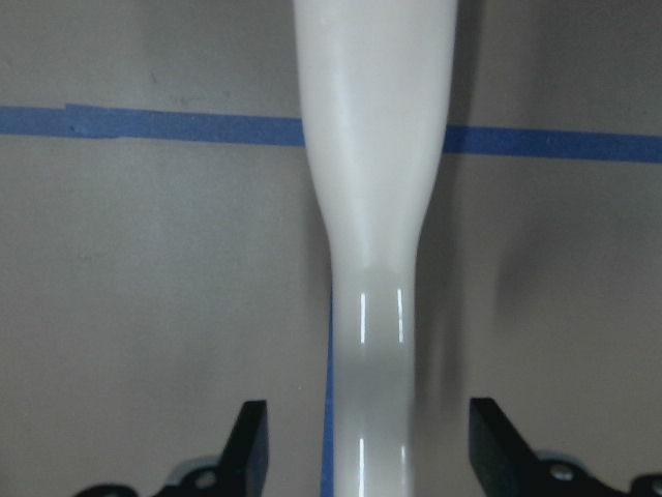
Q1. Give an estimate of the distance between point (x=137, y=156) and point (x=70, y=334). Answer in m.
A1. The straight-line distance between point (x=137, y=156) and point (x=70, y=334) is 0.08 m.

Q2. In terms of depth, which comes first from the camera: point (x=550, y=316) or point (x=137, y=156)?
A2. Between point (x=137, y=156) and point (x=550, y=316), the nearer to the camera turns out to be point (x=137, y=156).

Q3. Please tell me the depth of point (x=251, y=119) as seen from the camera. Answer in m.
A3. Point (x=251, y=119) sits 0.17 m from the camera.

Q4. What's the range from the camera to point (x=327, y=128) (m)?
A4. Point (x=327, y=128) has a depth from the camera of 0.11 m.

